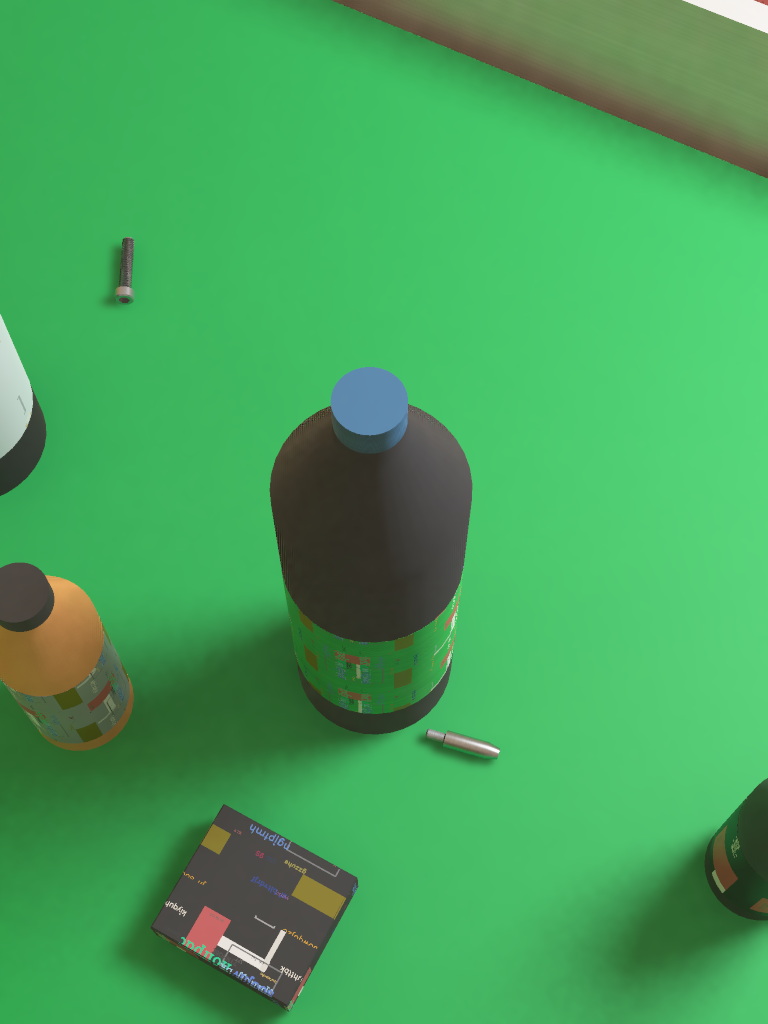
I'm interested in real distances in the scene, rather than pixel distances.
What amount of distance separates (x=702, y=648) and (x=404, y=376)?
0.25 m

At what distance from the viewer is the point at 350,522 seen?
0.63 metres

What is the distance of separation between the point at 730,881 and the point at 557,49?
1.833 feet

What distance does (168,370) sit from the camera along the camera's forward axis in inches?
37.65

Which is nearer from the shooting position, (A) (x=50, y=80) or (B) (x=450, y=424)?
(B) (x=450, y=424)

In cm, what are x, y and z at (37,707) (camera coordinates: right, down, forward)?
(-17.7, 10.0, 78.4)

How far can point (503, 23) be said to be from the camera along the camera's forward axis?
3.395ft

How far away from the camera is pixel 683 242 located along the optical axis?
0.99 m

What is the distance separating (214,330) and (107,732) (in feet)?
0.88

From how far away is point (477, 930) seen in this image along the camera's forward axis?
0.82 meters

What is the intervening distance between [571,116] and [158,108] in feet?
0.92

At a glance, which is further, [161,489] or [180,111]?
[180,111]

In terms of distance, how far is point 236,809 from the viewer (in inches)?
33.21

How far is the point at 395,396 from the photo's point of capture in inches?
23.46

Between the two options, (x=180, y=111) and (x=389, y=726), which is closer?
(x=389, y=726)

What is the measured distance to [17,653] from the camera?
735 mm

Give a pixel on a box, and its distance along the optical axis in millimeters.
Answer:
[255,907], 796 millimeters

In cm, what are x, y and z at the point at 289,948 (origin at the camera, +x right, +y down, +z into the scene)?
(-4.8, 22.3, 78.7)
